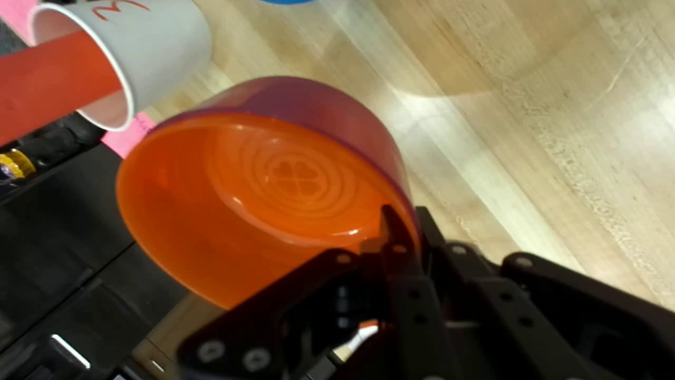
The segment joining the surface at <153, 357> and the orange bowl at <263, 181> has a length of 2.44 m.
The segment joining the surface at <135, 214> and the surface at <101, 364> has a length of 2.21 m.
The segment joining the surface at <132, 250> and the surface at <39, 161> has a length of 0.68 m.
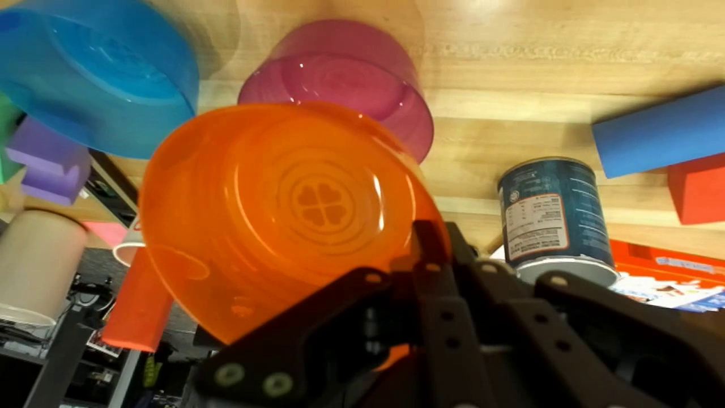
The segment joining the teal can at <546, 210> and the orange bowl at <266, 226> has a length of 0.22 m.
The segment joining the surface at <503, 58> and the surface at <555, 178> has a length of 0.11 m.
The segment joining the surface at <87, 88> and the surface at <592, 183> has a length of 0.38 m.
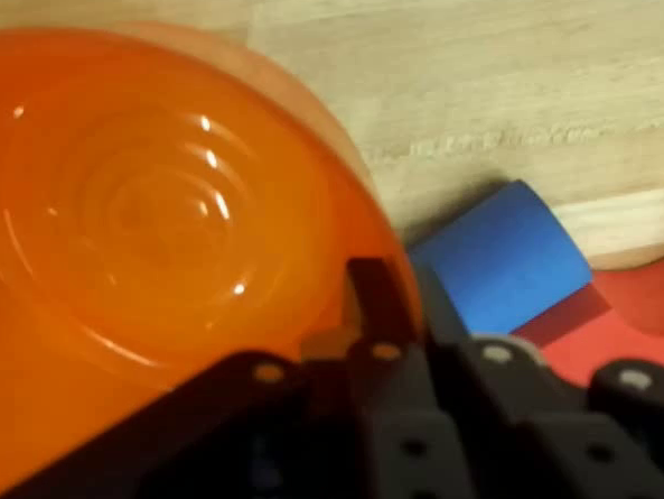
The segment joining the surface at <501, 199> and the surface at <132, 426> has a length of 0.17 m.
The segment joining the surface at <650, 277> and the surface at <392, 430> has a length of 0.23 m.
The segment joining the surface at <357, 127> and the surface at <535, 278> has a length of 0.07 m.
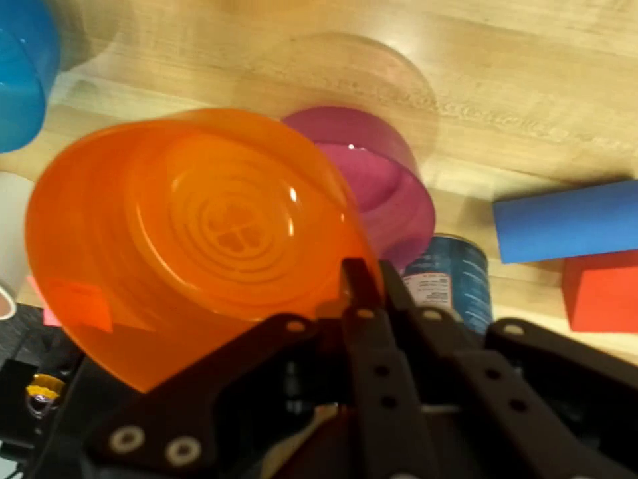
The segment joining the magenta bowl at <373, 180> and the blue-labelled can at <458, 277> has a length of 0.08 m.
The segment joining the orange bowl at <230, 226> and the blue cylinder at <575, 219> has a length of 0.20 m.
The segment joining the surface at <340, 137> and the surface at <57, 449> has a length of 2.31 m.
